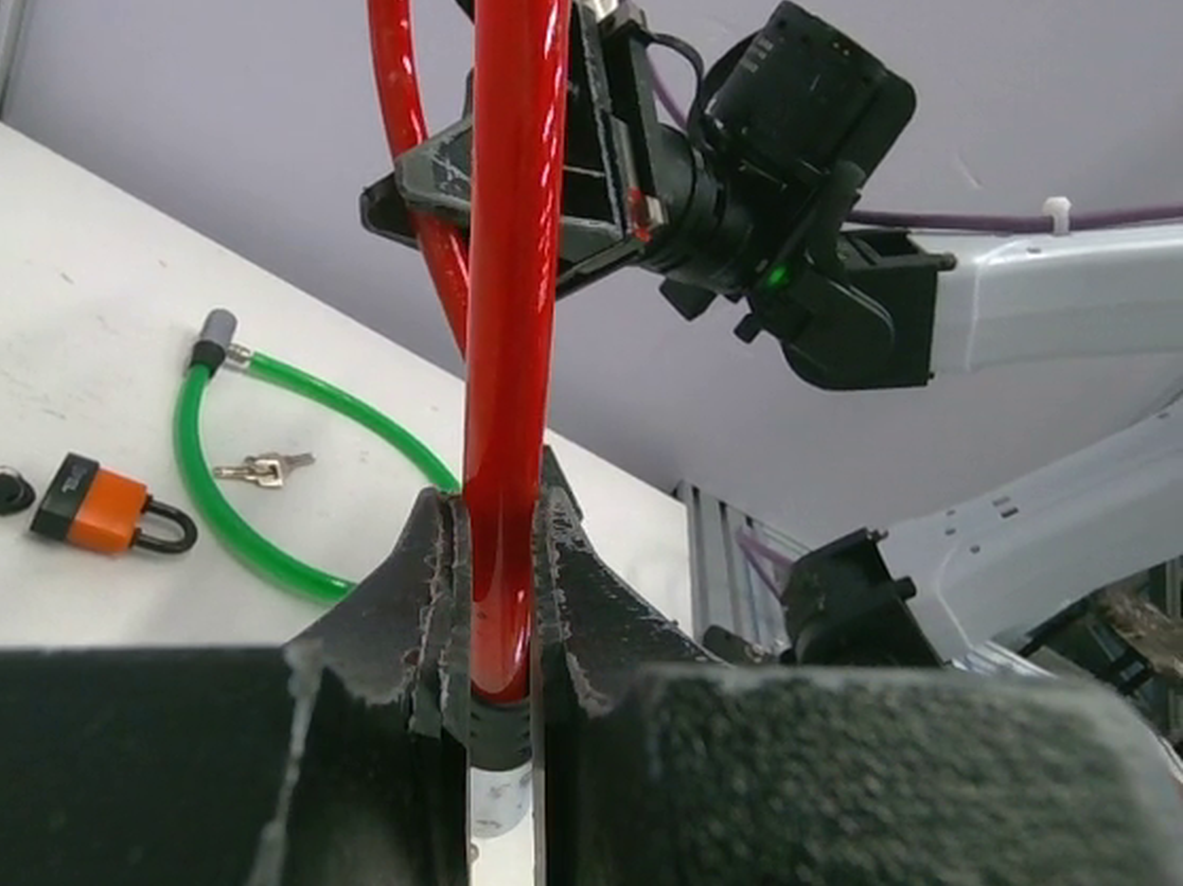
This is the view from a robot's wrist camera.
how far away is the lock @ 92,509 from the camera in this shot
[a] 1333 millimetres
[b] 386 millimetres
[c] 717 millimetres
b

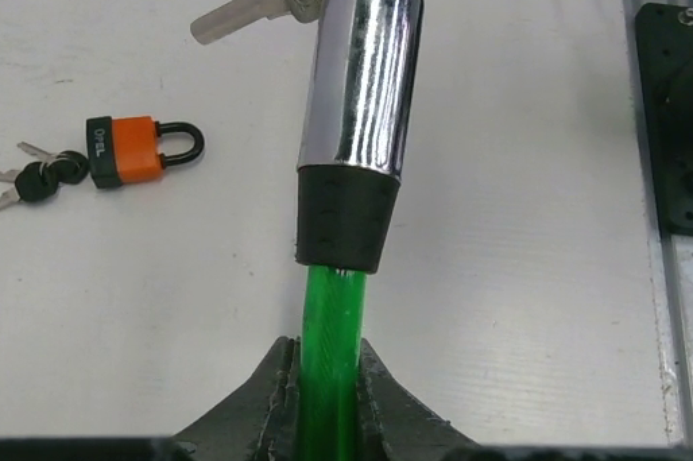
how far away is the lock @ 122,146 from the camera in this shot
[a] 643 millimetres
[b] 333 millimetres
b

